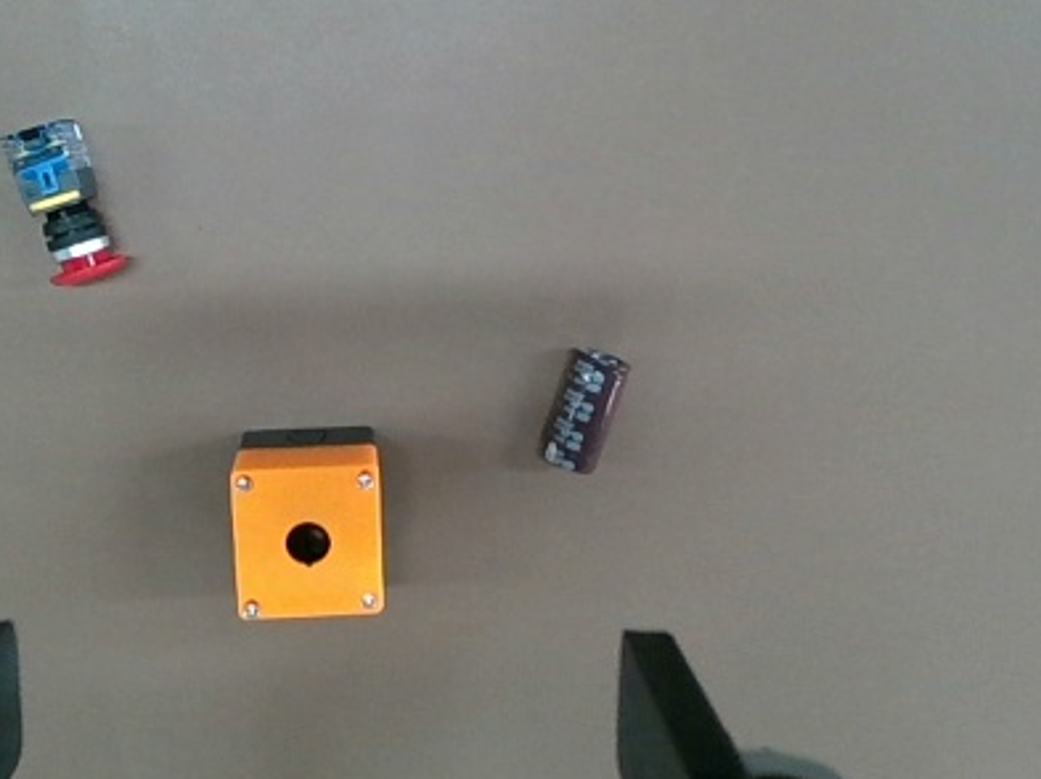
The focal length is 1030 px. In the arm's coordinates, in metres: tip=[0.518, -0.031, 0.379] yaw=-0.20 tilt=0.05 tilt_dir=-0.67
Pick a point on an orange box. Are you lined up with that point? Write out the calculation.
Orange box: at (303, 483)
Going straight down, the gripper lands at: (333, 294)
Error right in the picture ~ -0.016 m
Error up in the picture ~ -0.084 m
Picture right, in the arm's axes = (cos(yaw), sin(yaw)) = (cos(-0.20), sin(-0.20)) = (0.980, -0.199)
Picture up, in the arm's axes = (-sin(yaw), cos(yaw)) = (0.199, 0.980)
Move = error right * picture right + error up * picture up = -0.016 * (0.980, -0.199) + (-0.084) * (0.199, 0.980) = (-0.032, -0.079) m
New position = tip + move = (0.518, -0.031) + (-0.032, -0.079) = (0.486, -0.110) m
Distance to move = sqrt((-0.032)**2 + (-0.079)**2) = 0.085 m
Lined up (within 0.02 m)? 0.085 >= 0.02, so no
